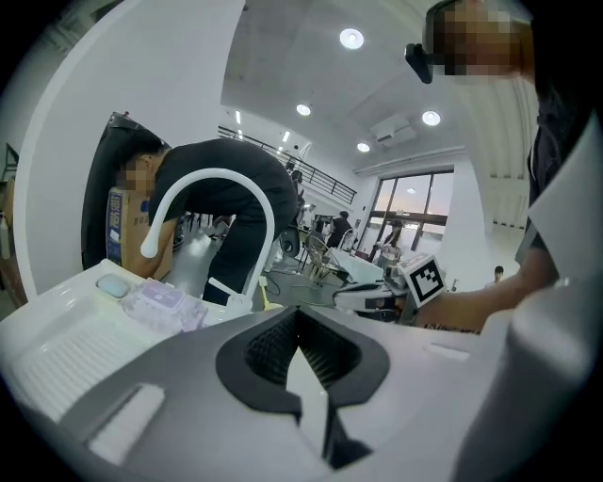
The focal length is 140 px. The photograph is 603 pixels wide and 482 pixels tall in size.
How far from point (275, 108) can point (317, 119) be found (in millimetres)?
1521

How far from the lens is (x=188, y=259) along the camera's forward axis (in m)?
1.30

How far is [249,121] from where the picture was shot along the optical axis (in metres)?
4.26

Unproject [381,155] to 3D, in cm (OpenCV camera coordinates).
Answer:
(319.1, -332.4, 467.5)

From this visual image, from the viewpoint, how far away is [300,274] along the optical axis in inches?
88.95

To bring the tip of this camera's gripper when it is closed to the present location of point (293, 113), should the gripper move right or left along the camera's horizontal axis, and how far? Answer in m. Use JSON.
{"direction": "left", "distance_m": 0.246}

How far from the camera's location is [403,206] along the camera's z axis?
433.8cm

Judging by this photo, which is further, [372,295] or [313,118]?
[313,118]

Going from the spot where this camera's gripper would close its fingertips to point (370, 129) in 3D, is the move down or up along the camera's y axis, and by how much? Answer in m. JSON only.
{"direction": "up", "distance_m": 3.841}

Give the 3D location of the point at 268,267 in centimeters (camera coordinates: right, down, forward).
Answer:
(-47.3, 41.4, 203.1)

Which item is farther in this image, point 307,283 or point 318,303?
point 307,283

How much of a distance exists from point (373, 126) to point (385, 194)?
2.65 m

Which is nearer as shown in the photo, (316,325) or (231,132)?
(316,325)

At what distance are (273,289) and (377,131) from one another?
17.804 ft

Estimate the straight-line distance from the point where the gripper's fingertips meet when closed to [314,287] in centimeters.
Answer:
192.2

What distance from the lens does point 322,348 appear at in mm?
72

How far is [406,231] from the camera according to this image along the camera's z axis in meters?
4.08

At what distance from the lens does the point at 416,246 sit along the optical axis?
362.0 cm

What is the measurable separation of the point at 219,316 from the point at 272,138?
238.81 inches

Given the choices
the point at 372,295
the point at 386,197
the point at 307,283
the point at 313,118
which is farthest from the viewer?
the point at 386,197

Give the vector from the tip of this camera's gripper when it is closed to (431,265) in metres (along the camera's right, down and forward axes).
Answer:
(0.207, -0.012, 0.072)

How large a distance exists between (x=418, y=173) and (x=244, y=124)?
6.61m

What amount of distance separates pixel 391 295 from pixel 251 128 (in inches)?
248.64

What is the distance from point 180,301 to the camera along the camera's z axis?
0.22 meters

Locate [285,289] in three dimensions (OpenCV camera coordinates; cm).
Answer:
(-17.7, 58.2, 159.5)

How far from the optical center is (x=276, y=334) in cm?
7.3

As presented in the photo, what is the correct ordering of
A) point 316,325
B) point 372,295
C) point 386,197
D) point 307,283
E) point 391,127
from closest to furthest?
point 316,325 → point 372,295 → point 307,283 → point 391,127 → point 386,197
